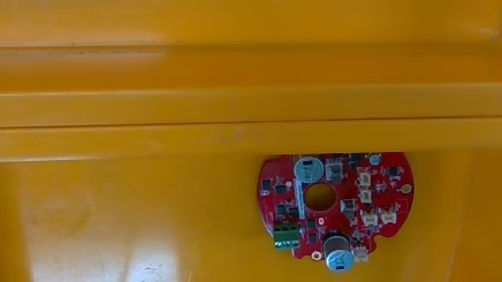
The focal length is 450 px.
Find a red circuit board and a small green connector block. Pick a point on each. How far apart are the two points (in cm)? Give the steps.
Red circuit board: pixel (390, 190), depth ≈ 26.3 cm
Small green connector block: pixel (284, 236), depth ≈ 26.8 cm
Offset across the image ≈ 6.7 cm
Depth offset = 26.8 - 26.3 = 0.5 cm
Straight-line distance = sqrt(offset across the image^2 + depth offset^2) = sqrt(6.7^2 + 0.5^2) = 6.7 cm
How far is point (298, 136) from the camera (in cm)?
19.2
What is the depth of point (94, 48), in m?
0.234
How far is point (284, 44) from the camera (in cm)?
24.1
